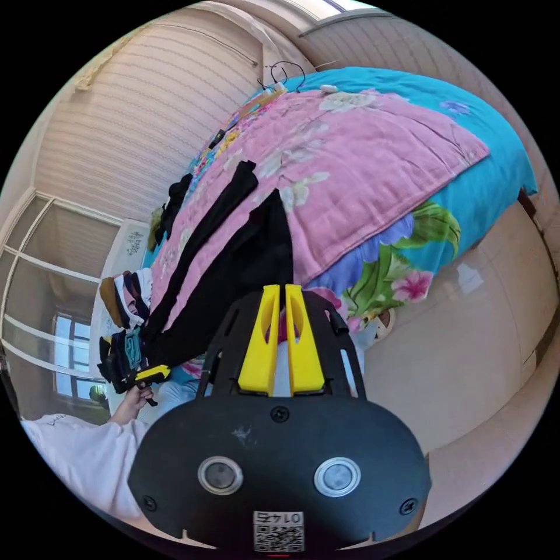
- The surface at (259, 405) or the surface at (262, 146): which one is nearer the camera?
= surface at (259, 405)
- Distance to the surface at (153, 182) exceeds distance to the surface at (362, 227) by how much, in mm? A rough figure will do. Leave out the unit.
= 1137
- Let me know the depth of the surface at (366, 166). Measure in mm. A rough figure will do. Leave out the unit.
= 153
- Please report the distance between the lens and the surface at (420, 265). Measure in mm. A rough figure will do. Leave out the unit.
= 147
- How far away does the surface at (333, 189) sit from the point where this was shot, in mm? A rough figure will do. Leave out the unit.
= 177
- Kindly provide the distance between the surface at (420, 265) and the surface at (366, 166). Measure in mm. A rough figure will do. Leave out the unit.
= 135
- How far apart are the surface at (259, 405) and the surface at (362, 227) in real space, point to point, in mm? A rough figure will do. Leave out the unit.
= 177
